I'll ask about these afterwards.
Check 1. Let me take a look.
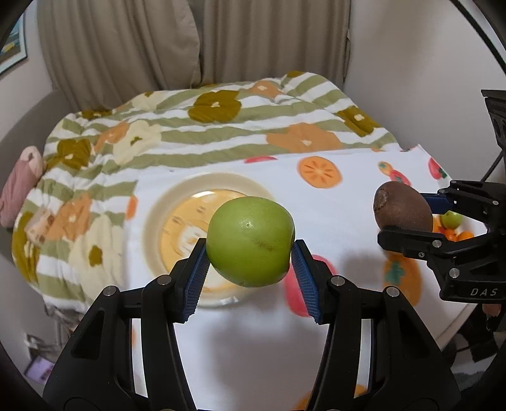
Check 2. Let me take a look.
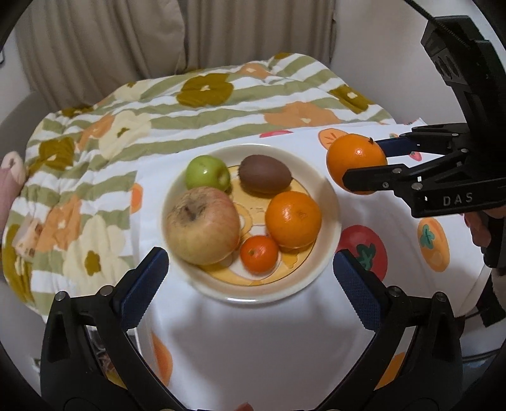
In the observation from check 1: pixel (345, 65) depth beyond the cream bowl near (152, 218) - 79 cm
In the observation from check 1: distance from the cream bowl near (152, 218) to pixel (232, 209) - 20 cm
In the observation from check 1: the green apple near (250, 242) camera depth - 9 cm
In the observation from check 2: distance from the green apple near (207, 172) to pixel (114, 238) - 39 cm
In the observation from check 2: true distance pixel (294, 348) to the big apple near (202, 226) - 15 cm
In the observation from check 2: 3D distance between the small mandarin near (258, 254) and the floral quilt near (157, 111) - 75 cm
